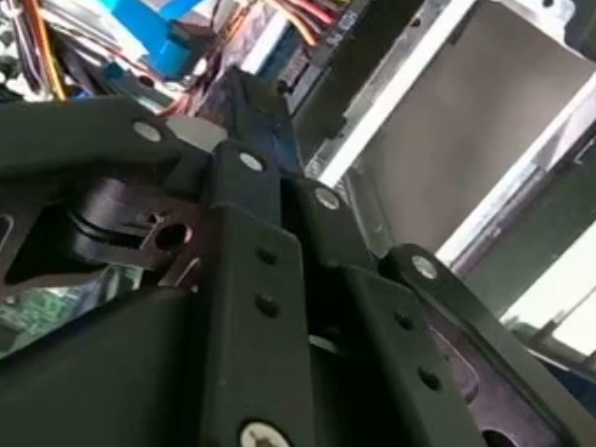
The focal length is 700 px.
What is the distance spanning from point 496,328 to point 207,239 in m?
0.053

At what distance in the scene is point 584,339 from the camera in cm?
46.3

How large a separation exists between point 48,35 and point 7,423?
0.244m

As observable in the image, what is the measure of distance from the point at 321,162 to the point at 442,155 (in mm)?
96

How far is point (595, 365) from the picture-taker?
473 millimetres

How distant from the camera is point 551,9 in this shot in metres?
0.192

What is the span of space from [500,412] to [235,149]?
0.201 ft

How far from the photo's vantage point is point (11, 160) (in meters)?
0.088

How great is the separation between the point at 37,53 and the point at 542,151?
19.7cm

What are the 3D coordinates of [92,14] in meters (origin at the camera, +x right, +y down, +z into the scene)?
(-0.104, -0.105, 0.334)

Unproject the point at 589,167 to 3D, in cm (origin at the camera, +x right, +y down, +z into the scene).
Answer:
(7.8, -1.6, 19.9)

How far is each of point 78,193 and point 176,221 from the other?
0.018 meters

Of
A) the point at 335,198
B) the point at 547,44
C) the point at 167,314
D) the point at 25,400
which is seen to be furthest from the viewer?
the point at 547,44

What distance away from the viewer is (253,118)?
0.151 metres

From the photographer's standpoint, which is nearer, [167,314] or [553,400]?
[167,314]

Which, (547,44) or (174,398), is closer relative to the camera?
(174,398)

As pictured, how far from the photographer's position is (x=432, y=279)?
0.421 feet

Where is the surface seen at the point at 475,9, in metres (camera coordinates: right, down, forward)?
(0.081, -0.099, 0.326)

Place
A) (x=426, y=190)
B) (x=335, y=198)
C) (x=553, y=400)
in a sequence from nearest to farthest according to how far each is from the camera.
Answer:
(x=553, y=400) < (x=335, y=198) < (x=426, y=190)

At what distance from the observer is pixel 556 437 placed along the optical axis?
105 mm

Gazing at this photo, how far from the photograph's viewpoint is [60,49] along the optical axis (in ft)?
0.914

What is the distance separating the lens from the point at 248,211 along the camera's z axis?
11.3cm
